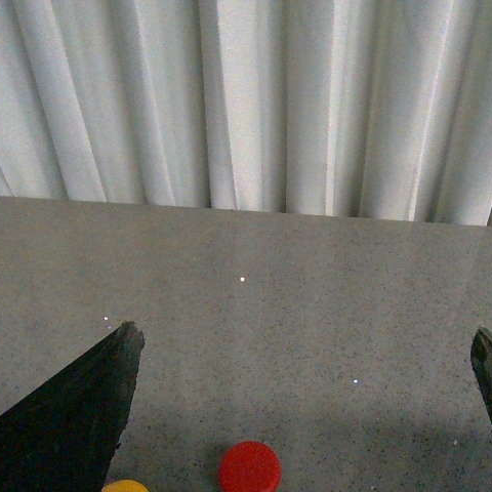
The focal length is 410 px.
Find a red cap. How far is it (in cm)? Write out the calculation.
Position in the image: (250, 466)
Edges: (219, 466), (281, 466)
Size in the image = 281 - 219 = 62 px
True size ≈ 3.8 cm
Depth = focal length × true size / size in the image = 410 × 3.8 / 62 = 25.1 cm
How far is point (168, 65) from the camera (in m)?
0.604
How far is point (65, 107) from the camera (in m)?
0.632
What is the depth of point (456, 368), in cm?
40.4
